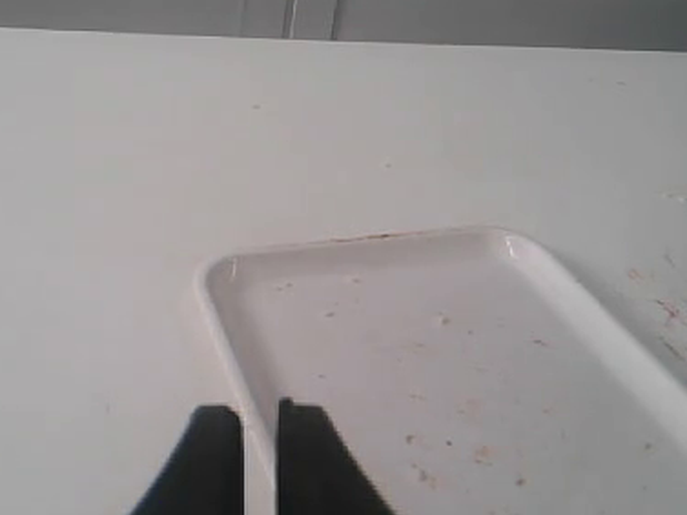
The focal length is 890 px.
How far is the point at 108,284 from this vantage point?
15.89 inches

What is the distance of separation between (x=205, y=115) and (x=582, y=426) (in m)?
0.299

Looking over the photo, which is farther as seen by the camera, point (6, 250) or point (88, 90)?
point (88, 90)

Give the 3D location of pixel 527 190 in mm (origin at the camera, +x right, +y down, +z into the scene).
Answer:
(109, -40, 550)

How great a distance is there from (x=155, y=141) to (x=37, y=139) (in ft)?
0.224

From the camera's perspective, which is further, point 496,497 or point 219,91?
point 219,91

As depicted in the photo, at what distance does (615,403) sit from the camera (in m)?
0.402

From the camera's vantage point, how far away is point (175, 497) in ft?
0.286

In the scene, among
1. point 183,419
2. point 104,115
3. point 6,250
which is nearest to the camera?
point 183,419

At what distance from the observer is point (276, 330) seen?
39.6 cm

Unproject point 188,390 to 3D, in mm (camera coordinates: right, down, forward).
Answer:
(-62, 54, 358)

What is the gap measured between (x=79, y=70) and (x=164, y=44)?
0.266 feet

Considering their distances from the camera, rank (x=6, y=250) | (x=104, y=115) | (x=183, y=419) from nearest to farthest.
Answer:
(x=183, y=419)
(x=6, y=250)
(x=104, y=115)

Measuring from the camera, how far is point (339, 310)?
0.416 metres

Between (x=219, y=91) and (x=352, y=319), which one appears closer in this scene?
(x=352, y=319)

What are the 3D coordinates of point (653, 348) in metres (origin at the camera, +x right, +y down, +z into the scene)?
(0.143, 0.042, 0.440)

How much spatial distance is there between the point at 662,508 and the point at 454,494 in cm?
8.0

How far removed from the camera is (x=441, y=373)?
0.392 meters

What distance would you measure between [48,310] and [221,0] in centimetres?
57.3

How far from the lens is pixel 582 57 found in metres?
0.752

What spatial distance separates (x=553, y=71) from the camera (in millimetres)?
716

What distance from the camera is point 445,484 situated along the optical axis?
342 millimetres

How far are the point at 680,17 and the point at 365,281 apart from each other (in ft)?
2.521
